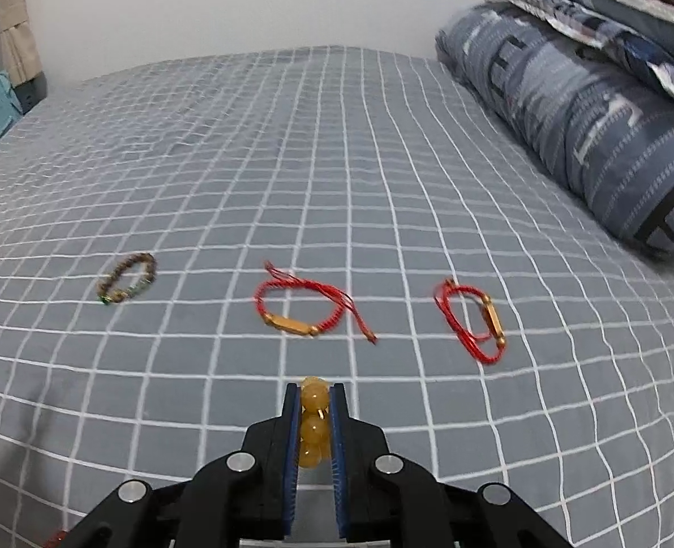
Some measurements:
Tell me the distance from the viewpoint to the grey checked bed sheet at <309, 168>. Tell me briefly. Answer: 18.8 inches from the camera.
Distance of point <425, 236> relative to point <331, 347>? Tell me briefly. Answer: ~6.9 inches
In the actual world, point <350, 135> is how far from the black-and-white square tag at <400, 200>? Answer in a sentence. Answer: The camera can't see the black-and-white square tag from here.
